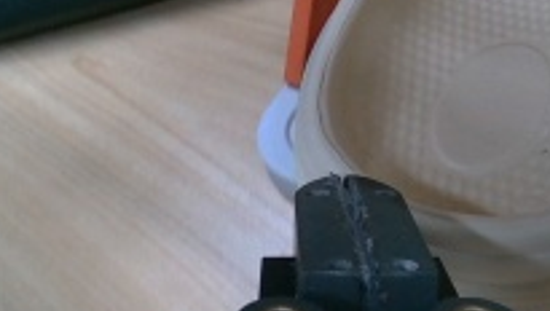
Find the depth of the spot at pixel [325, 71].
13.2 cm

What's the depth of the cream clog seen at [519, 76] in this frame?
13.3 cm

I'd like to know the distance between the cream clog seen at [519, 76] and the spot at pixel [97, 156].
14.9 cm

